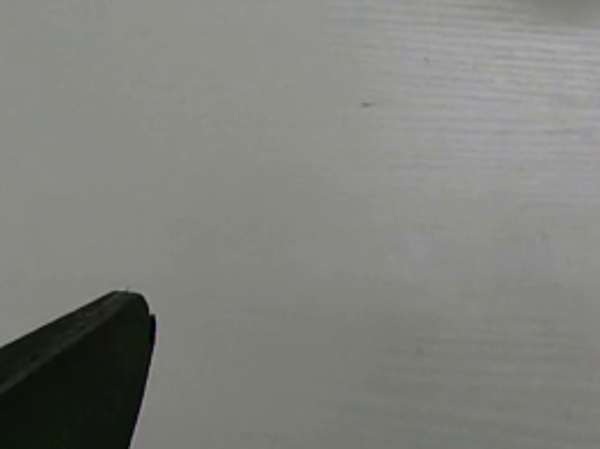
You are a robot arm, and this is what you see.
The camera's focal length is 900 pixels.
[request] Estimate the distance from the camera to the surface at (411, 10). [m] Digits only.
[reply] 0.309
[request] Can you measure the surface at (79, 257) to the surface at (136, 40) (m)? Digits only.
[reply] 0.080
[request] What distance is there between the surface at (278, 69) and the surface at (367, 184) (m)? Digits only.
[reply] 0.051
